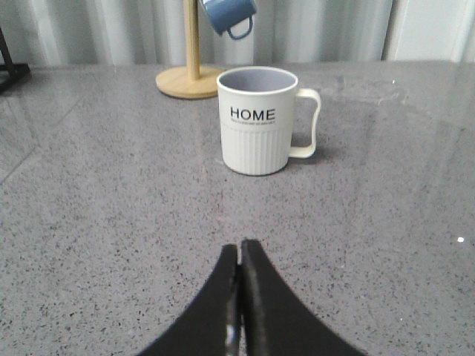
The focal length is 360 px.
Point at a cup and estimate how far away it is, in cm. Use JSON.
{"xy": [256, 96], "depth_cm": 35.0}
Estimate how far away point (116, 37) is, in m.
0.74
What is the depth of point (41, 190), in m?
0.38
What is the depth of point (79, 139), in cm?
47.0
